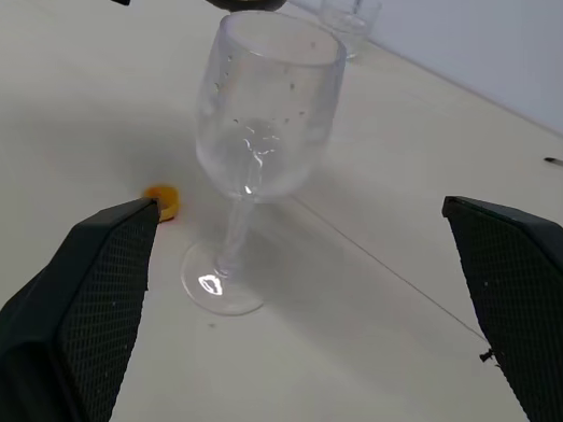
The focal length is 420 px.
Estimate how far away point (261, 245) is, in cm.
31.8
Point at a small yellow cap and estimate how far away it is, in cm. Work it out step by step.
Position in the image: (170, 207)
Opposite edges: (155, 185), (174, 215)
Size in pixels = √((174 − 155)² + (215 − 185)²) = 36 px
Physical size ≈ 2.8 cm
Depth = focal length × physical size / size in pixels = 420 × 2.8 / 36 = 32.7 cm
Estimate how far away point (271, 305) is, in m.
0.280
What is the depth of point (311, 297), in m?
0.291
